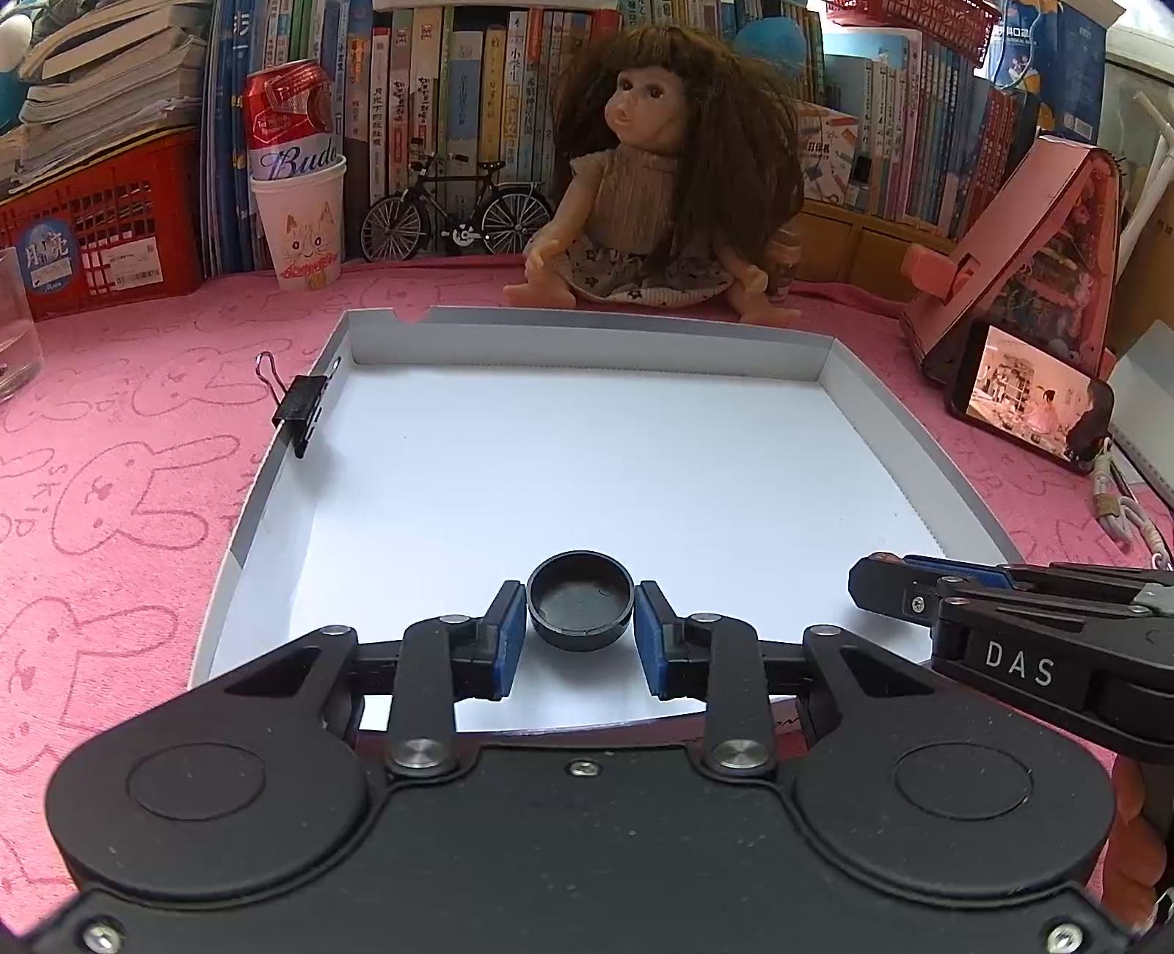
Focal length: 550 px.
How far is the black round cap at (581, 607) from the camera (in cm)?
17.3
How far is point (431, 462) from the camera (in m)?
0.235
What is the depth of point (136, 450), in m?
0.217
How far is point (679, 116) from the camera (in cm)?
31.9
